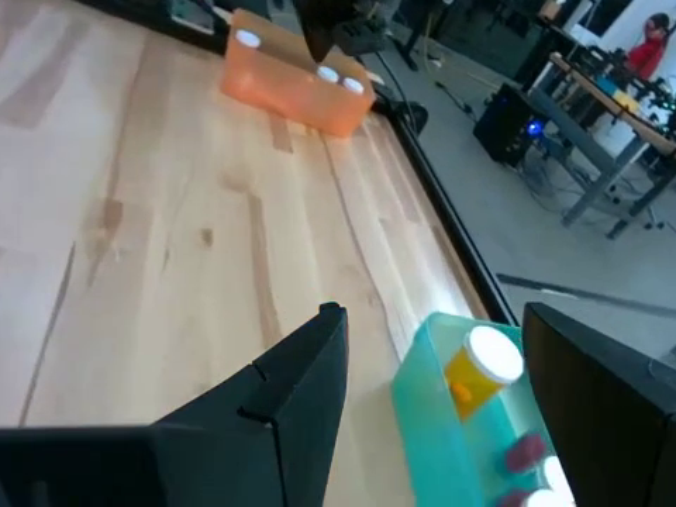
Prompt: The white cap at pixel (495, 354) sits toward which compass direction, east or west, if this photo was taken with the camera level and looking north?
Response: east

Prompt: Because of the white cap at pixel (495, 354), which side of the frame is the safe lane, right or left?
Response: left

